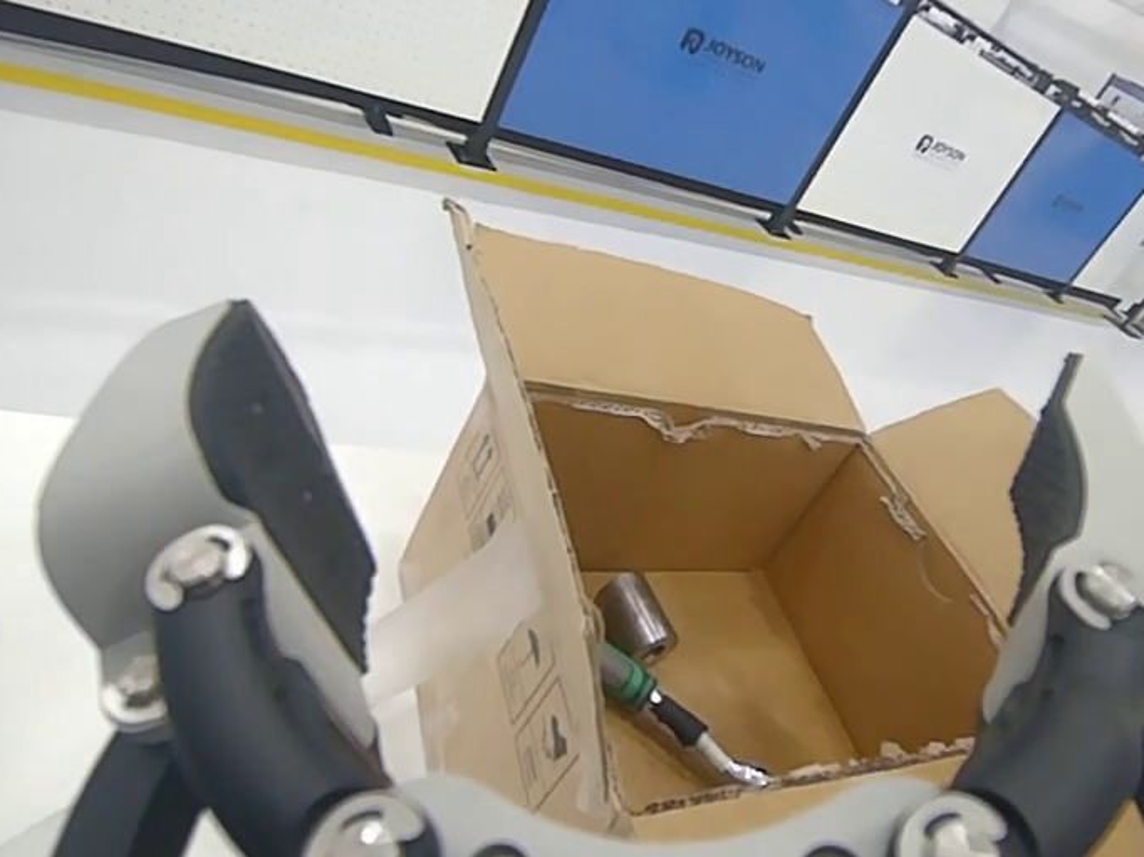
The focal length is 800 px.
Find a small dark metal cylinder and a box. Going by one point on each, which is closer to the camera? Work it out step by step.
Small dark metal cylinder: at (636, 612), depth ≈ 52.7 cm
Box: at (712, 509), depth ≈ 59.2 cm
Depths: 52.7 < 59.2
Closer: small dark metal cylinder
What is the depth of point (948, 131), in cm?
359.3
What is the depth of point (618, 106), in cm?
276.2
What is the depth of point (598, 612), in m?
0.54
